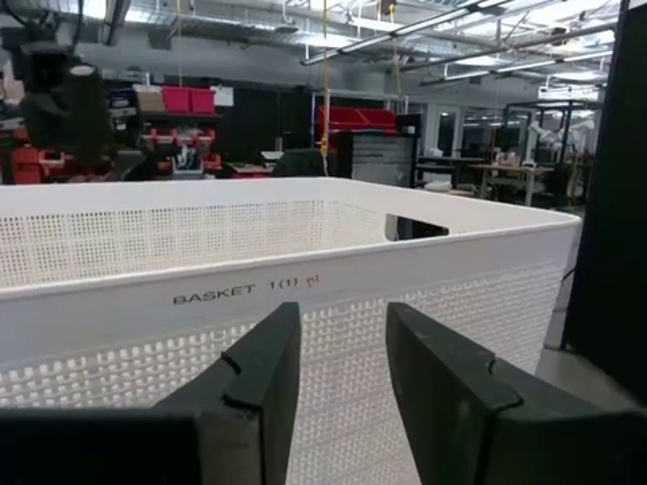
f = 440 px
What's the camera depth reading for the point at x=65, y=139?
48.1 cm
Has the point at x=560, y=451 got more than 2.1 cm of space between it and the camera? (yes/no)
Yes
Is the point at x=471, y=272 nearer the camera than the point at x=454, y=395, or is it the reverse?
The point at x=454, y=395
Let me check the distance from the point at x=196, y=93 to the point at x=65, y=139.
164.5 cm
How far off is the point at x=560, y=451 from the point at x=454, y=395?
2.3 cm
Estimate depth: the point at x=196, y=93.
199.3 cm
